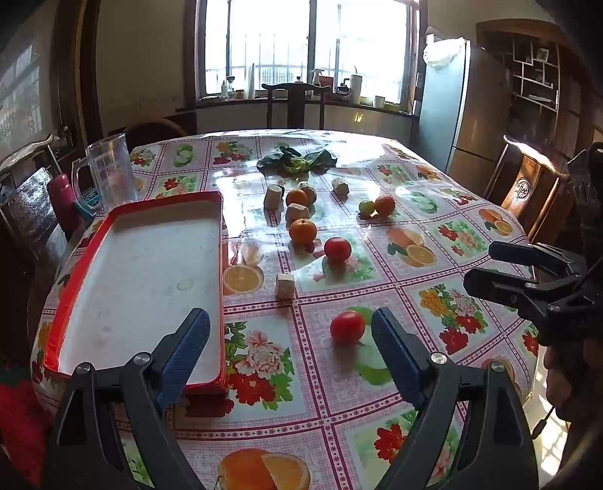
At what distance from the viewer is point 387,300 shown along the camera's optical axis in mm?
236

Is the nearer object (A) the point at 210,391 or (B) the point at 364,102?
(A) the point at 210,391

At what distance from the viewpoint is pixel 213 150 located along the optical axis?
0.514 m

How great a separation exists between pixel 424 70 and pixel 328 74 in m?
0.836

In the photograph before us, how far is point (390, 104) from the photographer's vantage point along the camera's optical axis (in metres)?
1.509

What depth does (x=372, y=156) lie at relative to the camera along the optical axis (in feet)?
1.829

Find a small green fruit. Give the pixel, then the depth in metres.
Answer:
[366, 206], 0.364 metres

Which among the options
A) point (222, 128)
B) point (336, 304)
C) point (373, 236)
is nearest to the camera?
point (336, 304)

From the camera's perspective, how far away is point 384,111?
1517mm

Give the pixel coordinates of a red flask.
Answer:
(62, 201)

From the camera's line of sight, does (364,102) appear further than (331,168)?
Yes

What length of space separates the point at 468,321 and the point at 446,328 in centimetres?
4.0

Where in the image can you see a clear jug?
(109, 173)

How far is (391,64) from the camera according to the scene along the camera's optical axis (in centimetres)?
135.0

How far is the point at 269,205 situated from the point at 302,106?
4.429 ft

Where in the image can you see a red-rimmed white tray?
(75,287)

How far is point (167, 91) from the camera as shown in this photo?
1252 mm

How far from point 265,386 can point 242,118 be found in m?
1.700

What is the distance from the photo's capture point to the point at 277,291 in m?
0.226

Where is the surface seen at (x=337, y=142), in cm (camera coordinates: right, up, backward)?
(13.5, 29.9, -60.3)

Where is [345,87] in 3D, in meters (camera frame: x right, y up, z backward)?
(0.423, 1.226, -1.432)
